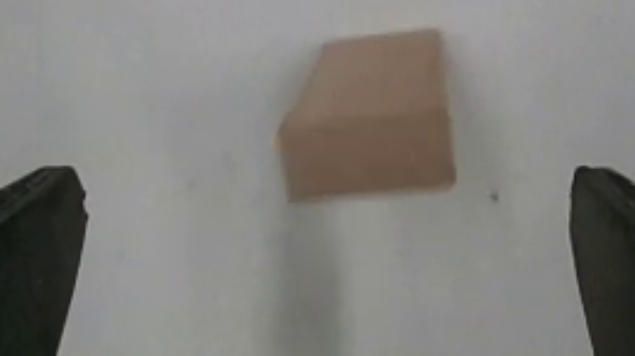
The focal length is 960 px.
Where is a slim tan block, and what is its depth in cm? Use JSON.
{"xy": [367, 128], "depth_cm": 16.4}
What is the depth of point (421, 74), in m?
0.196
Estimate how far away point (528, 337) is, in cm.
26.5
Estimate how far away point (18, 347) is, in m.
0.124
